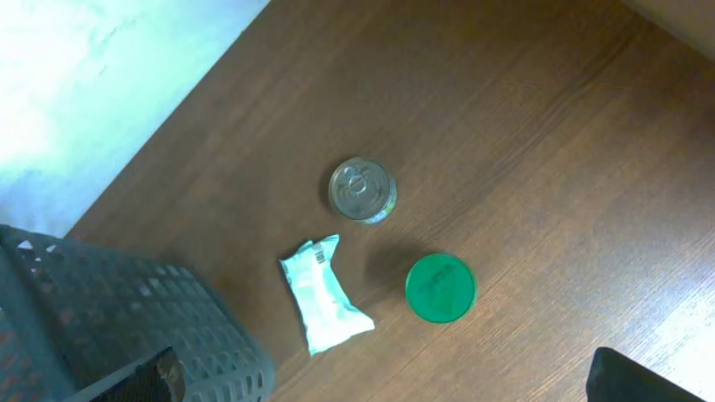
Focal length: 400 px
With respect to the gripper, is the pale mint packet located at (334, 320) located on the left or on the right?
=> left
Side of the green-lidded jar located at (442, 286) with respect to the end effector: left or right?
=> right
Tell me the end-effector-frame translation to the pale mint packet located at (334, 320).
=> left: 0.061 m, down: 0.218 m, forward: 0.293 m
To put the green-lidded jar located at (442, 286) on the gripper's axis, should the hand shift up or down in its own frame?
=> down
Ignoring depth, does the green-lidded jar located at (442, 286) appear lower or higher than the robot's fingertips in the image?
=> higher
